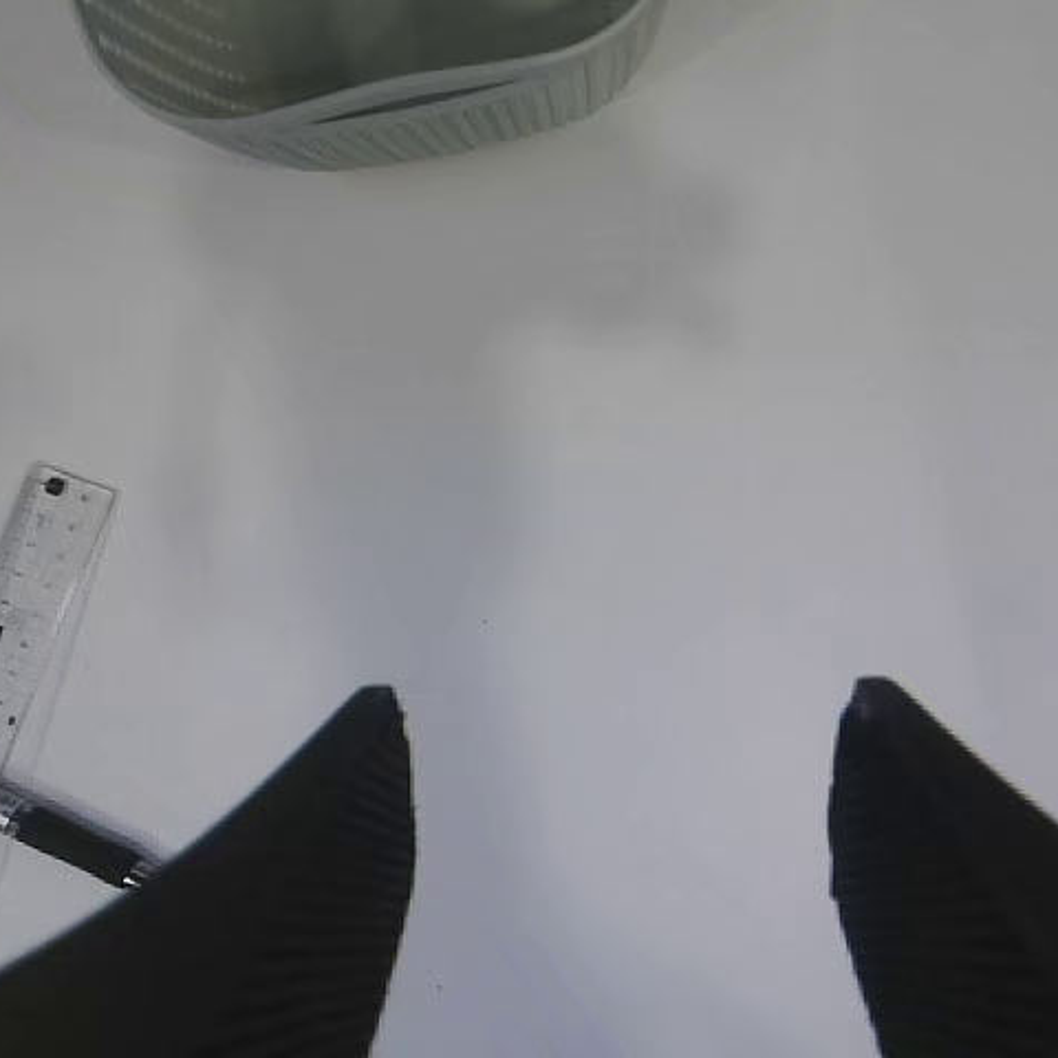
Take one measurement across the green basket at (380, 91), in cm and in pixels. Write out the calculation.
Physical size ≈ 12.8 cm
Edge pixels: (117, 84), (624, 84)
Size in pixels = 624 - 117 = 507 px
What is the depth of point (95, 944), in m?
0.072
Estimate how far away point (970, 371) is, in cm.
33.8
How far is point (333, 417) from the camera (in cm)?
35.0
